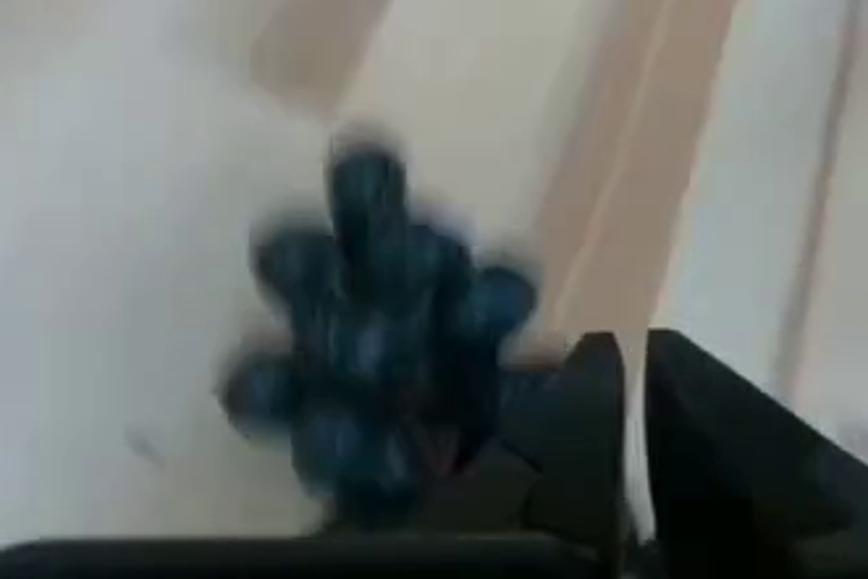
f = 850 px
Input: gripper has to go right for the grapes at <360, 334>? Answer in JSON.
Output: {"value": false}
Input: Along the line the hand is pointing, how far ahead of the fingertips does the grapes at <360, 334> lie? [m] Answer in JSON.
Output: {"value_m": 0.033}
